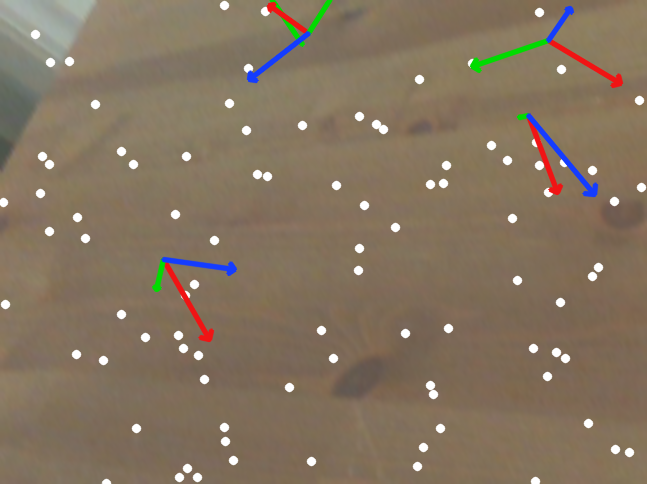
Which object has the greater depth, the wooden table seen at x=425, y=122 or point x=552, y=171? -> The wooden table seen at x=425, y=122
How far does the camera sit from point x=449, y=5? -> 71.0 centimetres
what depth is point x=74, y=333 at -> 81.6 centimetres
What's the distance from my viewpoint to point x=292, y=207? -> 71.6 centimetres
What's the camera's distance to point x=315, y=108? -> 75.2 centimetres
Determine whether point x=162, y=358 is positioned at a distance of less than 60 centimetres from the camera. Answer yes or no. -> No
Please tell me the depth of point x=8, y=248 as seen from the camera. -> 94.5 centimetres
